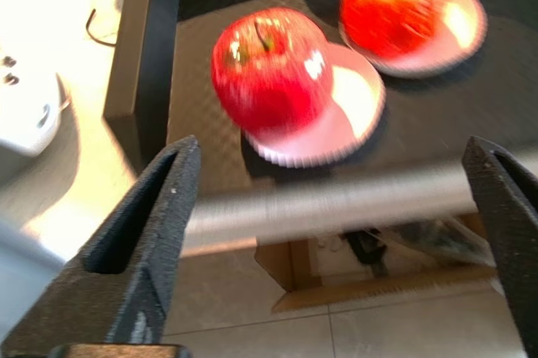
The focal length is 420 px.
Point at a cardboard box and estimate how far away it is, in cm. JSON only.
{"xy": [319, 283], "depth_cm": 92.9}
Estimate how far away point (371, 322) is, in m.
1.044
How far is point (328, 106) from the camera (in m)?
0.297
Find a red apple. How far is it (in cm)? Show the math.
Pixel: (269, 55)
Opposite edges: (253, 13), (293, 131)
Span in the image = sqrt((293 - 253)^2 + (131 - 13)^2) = 125 px
Actual span: about 7.6 cm
Depth = focal length * actual span / span in the image = 420 * 7.6 / 125 = 25.5 cm
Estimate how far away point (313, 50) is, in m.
0.255
